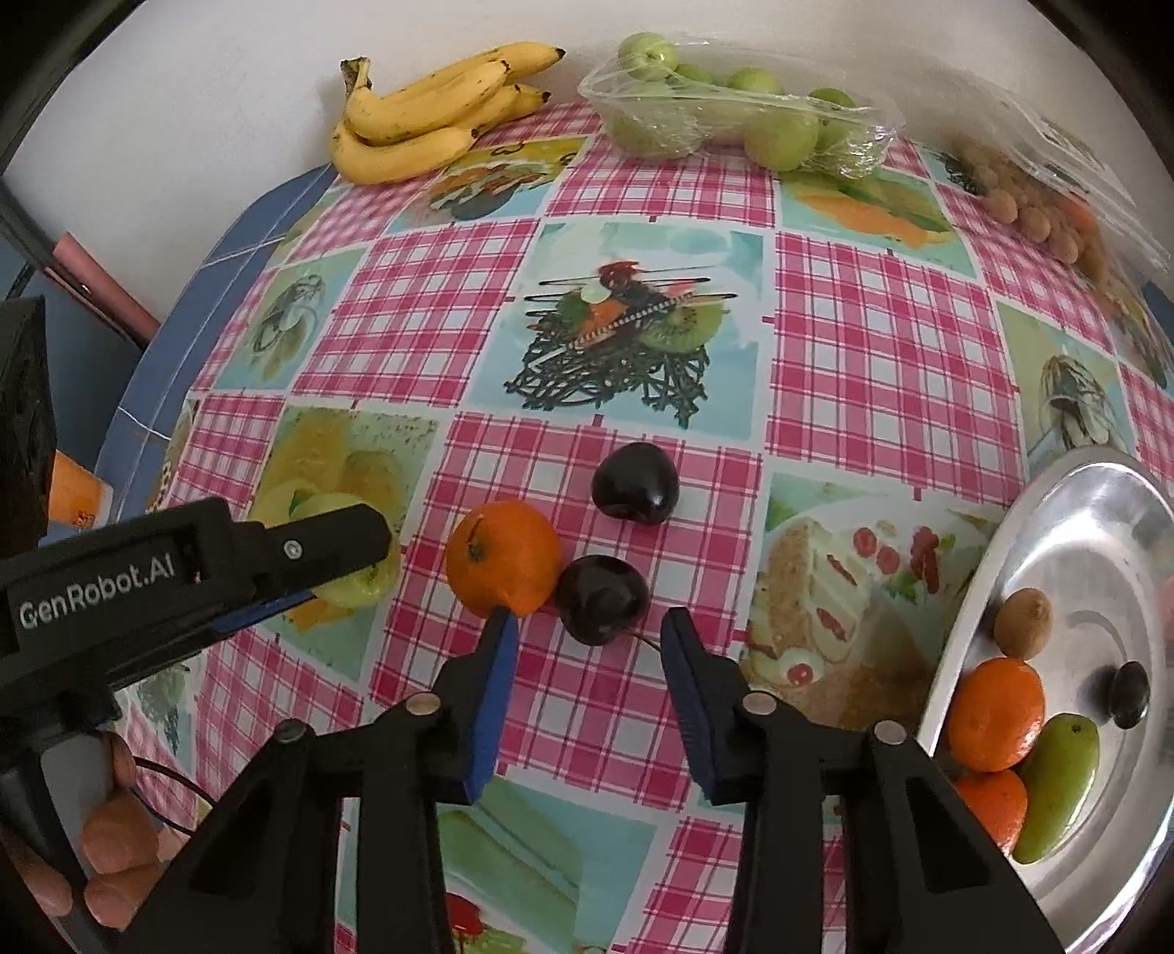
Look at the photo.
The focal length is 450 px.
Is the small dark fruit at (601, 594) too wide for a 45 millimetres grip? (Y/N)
N
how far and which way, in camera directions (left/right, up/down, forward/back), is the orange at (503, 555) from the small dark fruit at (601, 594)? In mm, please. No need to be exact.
left: 27 millimetres, up: 11 millimetres and back: 3 millimetres
